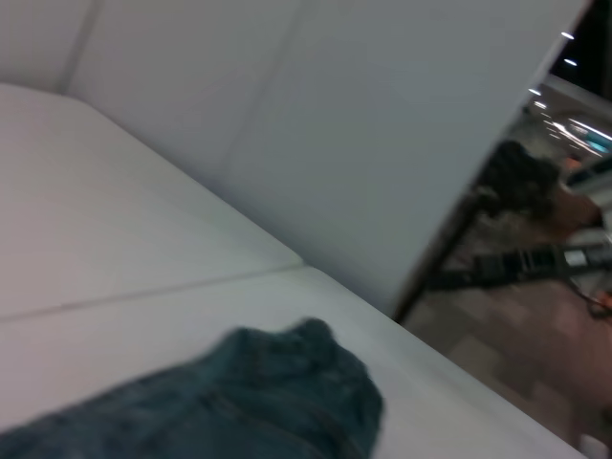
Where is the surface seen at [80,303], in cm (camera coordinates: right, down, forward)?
(-18.9, 6.2, 50.8)

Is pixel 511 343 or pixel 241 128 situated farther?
pixel 511 343

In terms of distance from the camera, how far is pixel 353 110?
0.914m

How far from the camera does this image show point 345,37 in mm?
913

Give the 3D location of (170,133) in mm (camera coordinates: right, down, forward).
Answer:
(-234, -180, 1064)

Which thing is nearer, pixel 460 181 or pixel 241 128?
pixel 460 181

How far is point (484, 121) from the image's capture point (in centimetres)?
83.5

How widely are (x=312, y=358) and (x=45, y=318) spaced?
0.757ft

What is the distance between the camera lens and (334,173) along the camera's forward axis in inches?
36.59

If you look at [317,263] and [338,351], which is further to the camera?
[317,263]

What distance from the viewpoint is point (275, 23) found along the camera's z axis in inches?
37.92

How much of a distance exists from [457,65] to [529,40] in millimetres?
98

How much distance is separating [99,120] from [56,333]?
2.256ft

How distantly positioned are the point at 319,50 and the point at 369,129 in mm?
155

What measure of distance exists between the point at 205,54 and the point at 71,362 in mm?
718

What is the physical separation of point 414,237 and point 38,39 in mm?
732

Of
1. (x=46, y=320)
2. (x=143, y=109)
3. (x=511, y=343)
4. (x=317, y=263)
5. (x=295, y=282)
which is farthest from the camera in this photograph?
(x=511, y=343)

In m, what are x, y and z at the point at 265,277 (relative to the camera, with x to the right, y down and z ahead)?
(-0.044, 0.060, 0.759)

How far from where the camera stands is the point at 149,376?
0.451 m

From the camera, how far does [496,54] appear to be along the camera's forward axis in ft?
2.689

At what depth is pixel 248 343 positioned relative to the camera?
1.674 feet

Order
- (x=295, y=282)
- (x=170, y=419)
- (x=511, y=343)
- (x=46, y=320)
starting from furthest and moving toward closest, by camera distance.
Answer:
1. (x=511, y=343)
2. (x=295, y=282)
3. (x=46, y=320)
4. (x=170, y=419)

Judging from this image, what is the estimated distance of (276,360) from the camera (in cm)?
51.2
